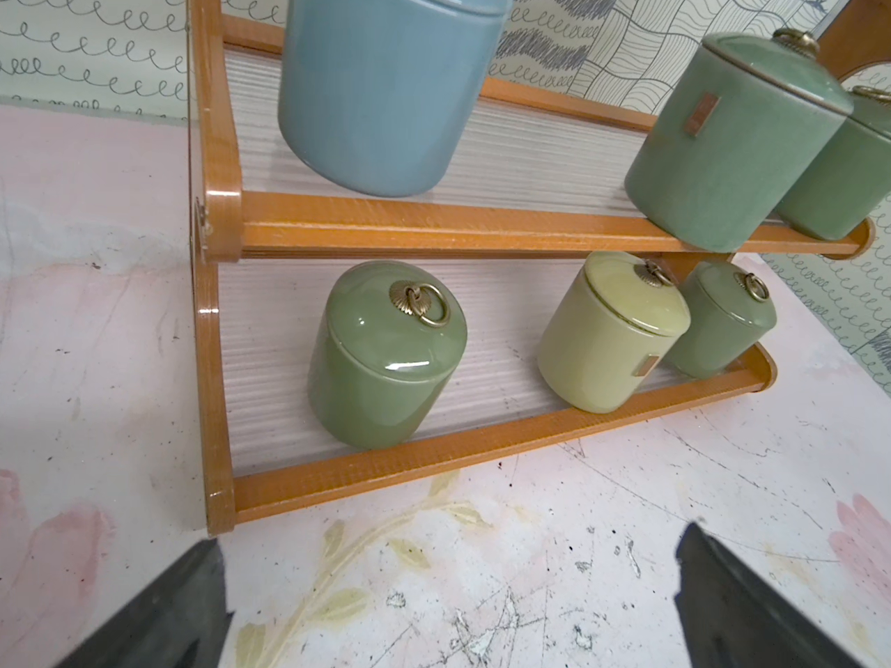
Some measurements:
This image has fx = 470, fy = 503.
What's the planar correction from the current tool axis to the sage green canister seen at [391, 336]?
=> left: 0.030 meters; down: 0.027 meters
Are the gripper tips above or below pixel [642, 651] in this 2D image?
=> above
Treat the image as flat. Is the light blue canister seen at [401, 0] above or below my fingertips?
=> above
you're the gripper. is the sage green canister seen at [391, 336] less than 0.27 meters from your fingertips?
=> yes
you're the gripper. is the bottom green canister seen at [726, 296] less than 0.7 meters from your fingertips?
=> yes
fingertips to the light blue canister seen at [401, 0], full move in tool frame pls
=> left: 0.016 meters; up: 0.099 meters; forward: 0.098 meters
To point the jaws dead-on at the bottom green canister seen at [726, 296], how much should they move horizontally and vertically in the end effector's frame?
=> right: 0.219 meters; down: 0.080 meters
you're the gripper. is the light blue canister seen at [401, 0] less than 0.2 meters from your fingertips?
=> yes
